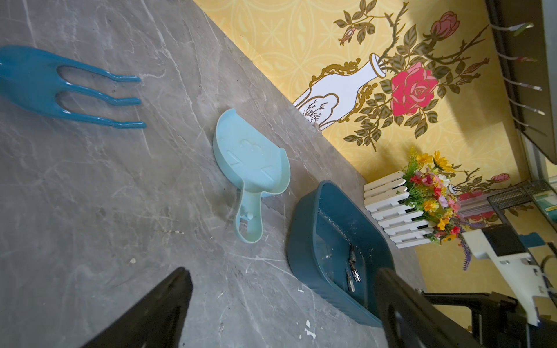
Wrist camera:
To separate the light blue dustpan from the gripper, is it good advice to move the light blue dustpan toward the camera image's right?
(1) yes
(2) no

2

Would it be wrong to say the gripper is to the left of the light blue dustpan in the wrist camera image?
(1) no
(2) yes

2

